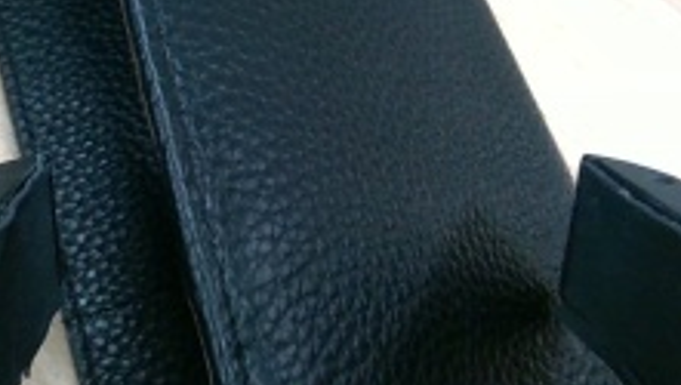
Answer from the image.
measured depth of the spot at (445, 124) - 10.0cm
nearer the camera, the spot at (395, 287) or the spot at (35, 380) - The spot at (395, 287)
Euclidean distance the spot at (445, 124) to the spot at (35, 380) - 8.1cm
range to the spot at (522, 81) - 11.1cm
sensor-to-spot at (127, 140) distance - 11.7cm
